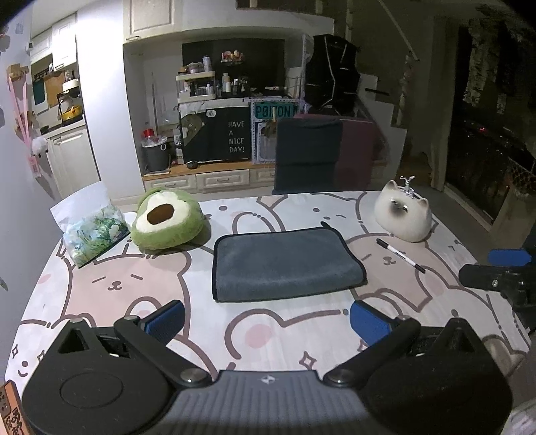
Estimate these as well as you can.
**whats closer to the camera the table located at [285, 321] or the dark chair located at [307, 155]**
The table sits closer.

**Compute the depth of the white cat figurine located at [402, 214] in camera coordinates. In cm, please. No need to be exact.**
Looks like 56 centimeters.

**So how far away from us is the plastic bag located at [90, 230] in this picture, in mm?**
500 millimeters or so.

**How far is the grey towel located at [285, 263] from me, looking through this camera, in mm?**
Estimated at 506 millimeters.

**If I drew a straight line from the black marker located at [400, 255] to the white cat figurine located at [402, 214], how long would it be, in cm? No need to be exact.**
About 11 centimeters, straight-line.

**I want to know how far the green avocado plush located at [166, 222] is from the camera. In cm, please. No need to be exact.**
It's roughly 50 centimeters from the lens.

